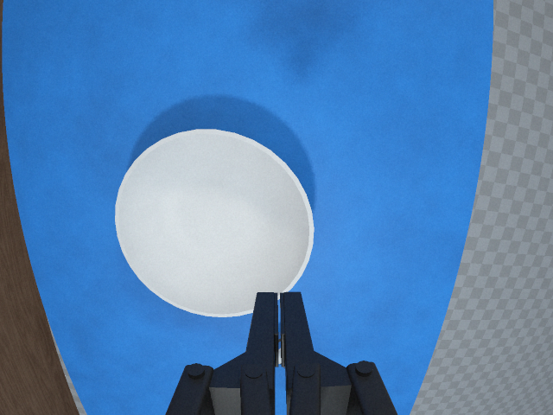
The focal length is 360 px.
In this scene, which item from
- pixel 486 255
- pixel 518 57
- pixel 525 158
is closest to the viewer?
pixel 518 57

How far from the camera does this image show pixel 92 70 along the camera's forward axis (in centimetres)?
23.7

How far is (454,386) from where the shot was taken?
0.335 m

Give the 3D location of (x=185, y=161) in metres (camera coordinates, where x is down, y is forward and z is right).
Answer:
(-0.033, 0.249, -0.064)

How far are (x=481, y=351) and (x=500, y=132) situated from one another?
22.5 centimetres

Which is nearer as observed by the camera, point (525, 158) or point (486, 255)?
point (525, 158)

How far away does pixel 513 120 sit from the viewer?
23.9 centimetres

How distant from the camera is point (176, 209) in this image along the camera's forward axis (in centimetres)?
26.9

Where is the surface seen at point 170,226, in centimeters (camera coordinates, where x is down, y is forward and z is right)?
(1.4, 27.3, -8.2)

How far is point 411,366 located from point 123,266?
0.950ft

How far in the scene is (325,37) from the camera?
227mm

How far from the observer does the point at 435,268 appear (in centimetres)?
28.4

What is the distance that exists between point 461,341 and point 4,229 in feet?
2.651

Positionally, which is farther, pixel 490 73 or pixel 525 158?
pixel 525 158

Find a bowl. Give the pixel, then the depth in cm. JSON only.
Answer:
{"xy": [213, 222], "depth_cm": 27.1}

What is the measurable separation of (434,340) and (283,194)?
0.209m

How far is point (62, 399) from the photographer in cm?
82.3

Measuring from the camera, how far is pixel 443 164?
10.01 inches
